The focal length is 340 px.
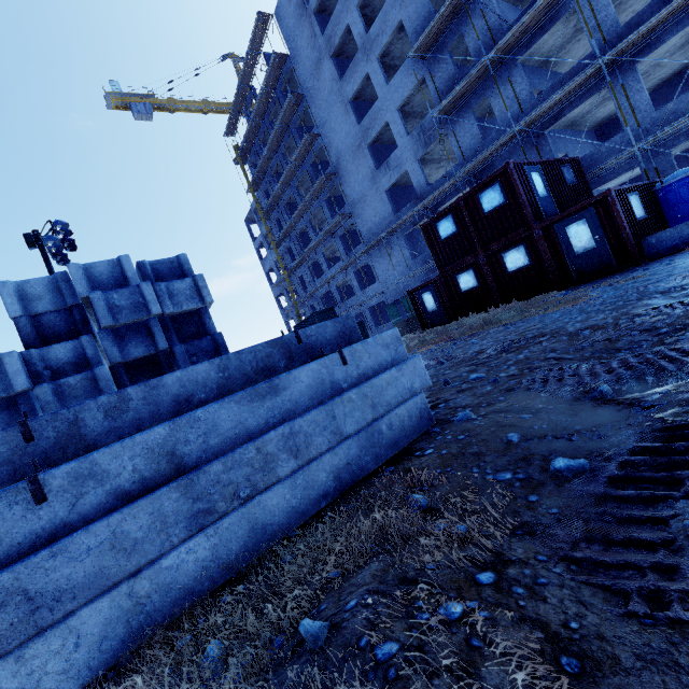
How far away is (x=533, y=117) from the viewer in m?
17.7

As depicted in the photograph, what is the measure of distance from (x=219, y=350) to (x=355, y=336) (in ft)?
5.49

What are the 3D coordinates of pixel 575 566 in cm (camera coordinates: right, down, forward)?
(99, 95, 147)

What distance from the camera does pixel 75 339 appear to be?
140 inches

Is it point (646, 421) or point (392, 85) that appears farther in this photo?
point (392, 85)

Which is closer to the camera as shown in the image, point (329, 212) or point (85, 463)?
point (85, 463)

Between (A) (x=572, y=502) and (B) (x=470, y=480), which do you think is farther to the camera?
(B) (x=470, y=480)

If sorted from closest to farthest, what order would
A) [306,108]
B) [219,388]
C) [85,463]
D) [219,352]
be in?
[85,463] → [219,388] → [219,352] → [306,108]

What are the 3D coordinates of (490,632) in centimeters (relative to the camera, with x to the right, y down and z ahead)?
(50, 99, 118)

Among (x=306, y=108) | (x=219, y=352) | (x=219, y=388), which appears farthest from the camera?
(x=306, y=108)

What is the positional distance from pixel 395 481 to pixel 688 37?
24.8 m

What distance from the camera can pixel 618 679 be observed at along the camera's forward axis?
0.96m

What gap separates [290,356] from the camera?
12.2ft

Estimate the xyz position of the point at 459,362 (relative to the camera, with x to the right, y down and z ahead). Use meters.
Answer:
(2.27, 0.35, 6.81)

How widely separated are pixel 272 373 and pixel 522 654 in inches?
113

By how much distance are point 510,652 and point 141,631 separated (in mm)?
2078

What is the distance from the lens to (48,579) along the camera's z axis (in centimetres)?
185

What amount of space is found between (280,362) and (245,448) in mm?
1205

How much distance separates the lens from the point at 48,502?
1947 millimetres

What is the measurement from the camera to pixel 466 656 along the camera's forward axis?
1.09 meters

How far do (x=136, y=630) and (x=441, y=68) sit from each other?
93.0 feet

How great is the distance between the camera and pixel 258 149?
139 ft

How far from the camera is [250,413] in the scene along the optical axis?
271cm
